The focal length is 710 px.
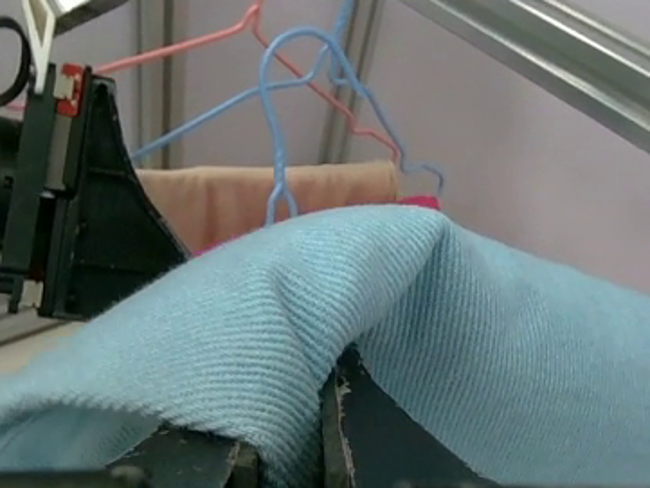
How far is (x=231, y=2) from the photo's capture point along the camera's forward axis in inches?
28.05

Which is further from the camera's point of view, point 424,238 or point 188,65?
point 188,65

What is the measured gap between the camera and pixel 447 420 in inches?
5.67

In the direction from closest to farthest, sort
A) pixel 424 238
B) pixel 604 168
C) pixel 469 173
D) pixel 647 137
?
pixel 424 238
pixel 647 137
pixel 604 168
pixel 469 173

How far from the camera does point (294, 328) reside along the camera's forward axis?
4.13 inches

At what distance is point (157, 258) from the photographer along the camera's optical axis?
0.306m

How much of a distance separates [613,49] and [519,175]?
463 mm

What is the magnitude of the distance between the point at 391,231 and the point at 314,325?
0.100ft

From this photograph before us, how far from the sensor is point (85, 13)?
11.29 inches

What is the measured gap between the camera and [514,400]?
0.148 meters

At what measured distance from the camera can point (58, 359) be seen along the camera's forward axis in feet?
0.320

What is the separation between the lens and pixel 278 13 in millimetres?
777

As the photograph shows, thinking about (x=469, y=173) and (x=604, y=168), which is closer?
(x=604, y=168)

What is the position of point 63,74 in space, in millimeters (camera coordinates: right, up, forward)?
(-100, 65, 268)

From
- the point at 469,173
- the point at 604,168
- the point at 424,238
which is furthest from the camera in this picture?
the point at 469,173

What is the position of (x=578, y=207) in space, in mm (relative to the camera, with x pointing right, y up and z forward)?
(253, 36, 706)

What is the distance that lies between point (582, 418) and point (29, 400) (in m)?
0.117

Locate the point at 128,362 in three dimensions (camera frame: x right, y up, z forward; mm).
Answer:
(-26, -16, 93)

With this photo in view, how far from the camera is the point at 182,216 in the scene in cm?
51.3

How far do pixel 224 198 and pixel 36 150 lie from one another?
0.264 meters

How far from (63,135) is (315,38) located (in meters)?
0.606

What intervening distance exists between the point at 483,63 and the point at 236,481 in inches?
28.84

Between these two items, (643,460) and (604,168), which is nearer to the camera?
(643,460)
